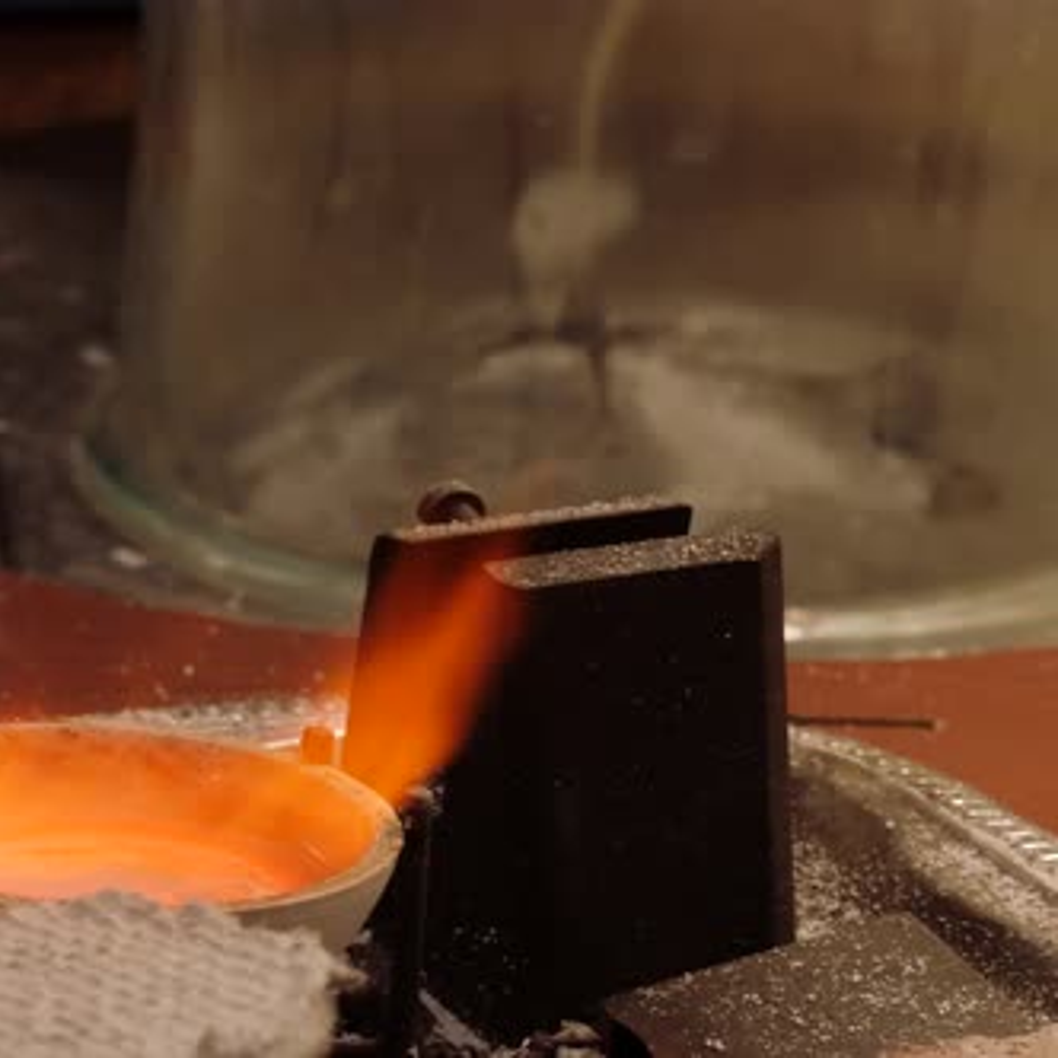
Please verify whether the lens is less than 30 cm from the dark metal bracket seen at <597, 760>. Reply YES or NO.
NO.
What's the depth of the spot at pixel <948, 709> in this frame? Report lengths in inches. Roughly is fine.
The camera is 34 in from the spot at pixel <948, 709>.
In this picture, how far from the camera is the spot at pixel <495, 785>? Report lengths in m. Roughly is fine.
The spot at pixel <495, 785> sits about 0.64 m away.
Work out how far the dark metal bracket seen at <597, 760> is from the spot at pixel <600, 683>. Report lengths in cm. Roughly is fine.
1 cm or so.
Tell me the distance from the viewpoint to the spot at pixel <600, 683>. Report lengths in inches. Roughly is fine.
Close to 25 in.
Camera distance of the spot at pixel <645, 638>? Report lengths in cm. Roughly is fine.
About 64 cm.
